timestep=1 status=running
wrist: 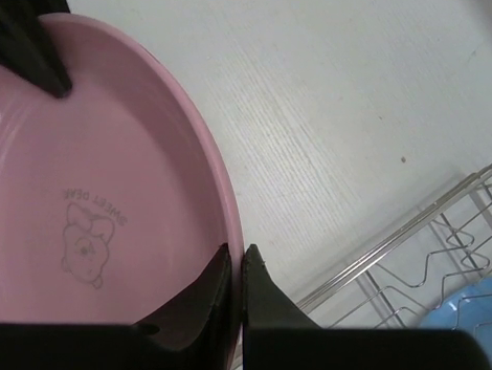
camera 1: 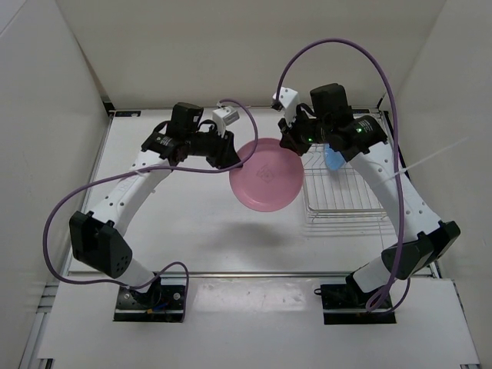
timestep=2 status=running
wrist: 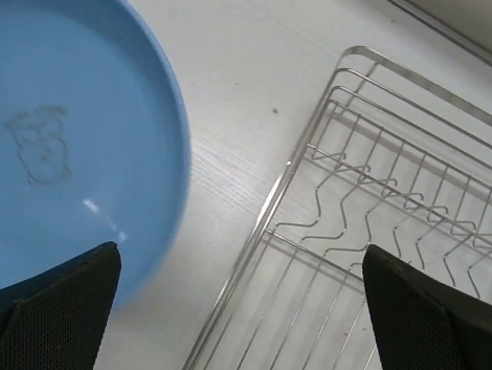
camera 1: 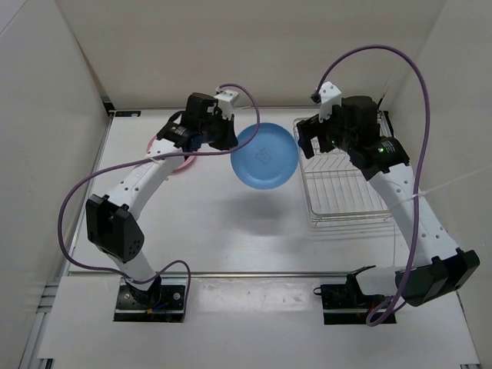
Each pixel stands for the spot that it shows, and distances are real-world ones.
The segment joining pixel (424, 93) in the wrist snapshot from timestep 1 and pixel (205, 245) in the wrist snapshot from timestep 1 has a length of 412 mm.
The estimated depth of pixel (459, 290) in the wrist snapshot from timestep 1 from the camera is 459 mm.
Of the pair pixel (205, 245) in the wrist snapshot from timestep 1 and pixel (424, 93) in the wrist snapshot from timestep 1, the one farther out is pixel (424, 93) in the wrist snapshot from timestep 1.
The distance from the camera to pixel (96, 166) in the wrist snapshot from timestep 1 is 195 mm.
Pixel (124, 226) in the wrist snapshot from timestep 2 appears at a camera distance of 234 mm.
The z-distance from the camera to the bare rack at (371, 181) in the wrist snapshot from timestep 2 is 481 mm.
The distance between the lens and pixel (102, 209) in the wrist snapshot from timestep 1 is 194 mm.
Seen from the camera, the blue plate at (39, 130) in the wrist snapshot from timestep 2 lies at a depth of 243 mm.
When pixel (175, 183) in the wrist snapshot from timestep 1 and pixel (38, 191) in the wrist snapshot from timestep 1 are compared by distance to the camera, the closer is pixel (175, 183) in the wrist snapshot from timestep 1.
